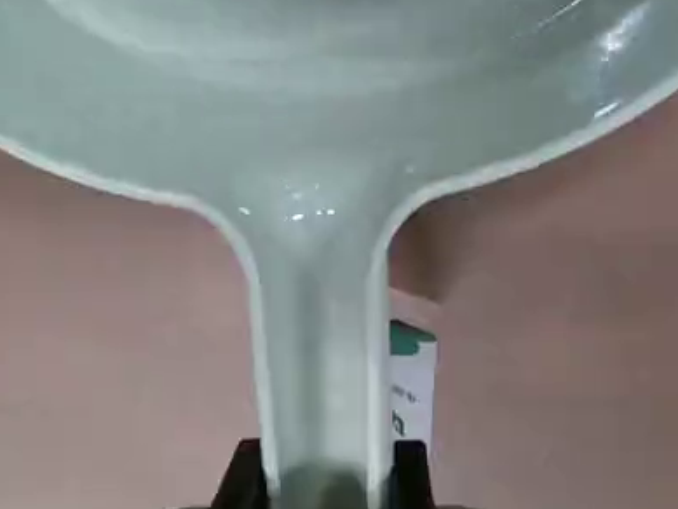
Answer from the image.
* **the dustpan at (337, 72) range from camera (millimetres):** 191
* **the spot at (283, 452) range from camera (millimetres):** 147
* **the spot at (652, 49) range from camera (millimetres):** 145
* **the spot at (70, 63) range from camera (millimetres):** 181
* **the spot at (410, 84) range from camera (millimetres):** 186
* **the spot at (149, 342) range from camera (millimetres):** 249
